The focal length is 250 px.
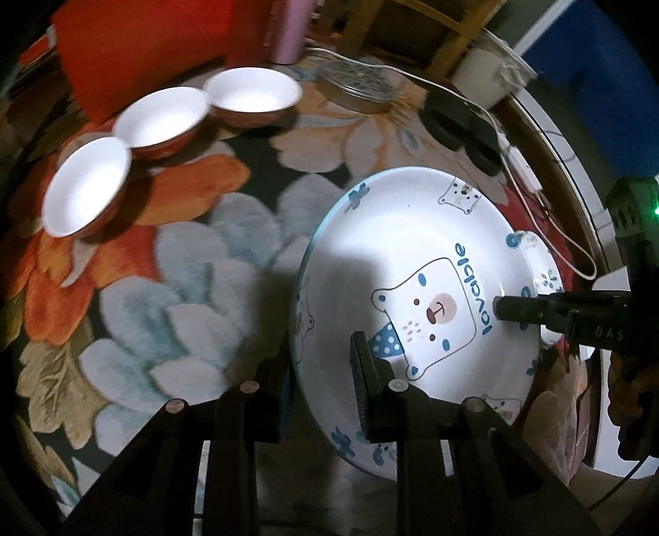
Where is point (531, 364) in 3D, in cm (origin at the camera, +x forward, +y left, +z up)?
(13.2, -14.7, -6.5)

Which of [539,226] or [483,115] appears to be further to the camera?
[483,115]

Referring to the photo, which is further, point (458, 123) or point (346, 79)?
point (458, 123)

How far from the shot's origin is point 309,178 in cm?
26.3

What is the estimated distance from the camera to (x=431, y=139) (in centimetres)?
37.3

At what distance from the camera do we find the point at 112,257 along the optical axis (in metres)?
0.173

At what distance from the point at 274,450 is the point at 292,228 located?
20.1 centimetres

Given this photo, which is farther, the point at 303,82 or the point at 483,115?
the point at 483,115

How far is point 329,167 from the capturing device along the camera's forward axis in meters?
0.277

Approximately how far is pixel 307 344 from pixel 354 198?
0.244ft

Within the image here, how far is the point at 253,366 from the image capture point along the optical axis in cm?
18.9

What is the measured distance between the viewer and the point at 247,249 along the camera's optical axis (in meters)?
0.218

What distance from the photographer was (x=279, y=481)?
0.160 meters

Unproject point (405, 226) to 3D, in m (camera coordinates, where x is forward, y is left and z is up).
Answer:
(0.153, -0.049, 0.031)

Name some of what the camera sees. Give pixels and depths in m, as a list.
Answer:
- floral cloth (185, 255): 0.198 m

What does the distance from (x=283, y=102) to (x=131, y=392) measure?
0.338 meters

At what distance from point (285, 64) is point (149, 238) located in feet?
1.263

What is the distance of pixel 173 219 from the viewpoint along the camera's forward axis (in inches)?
8.02
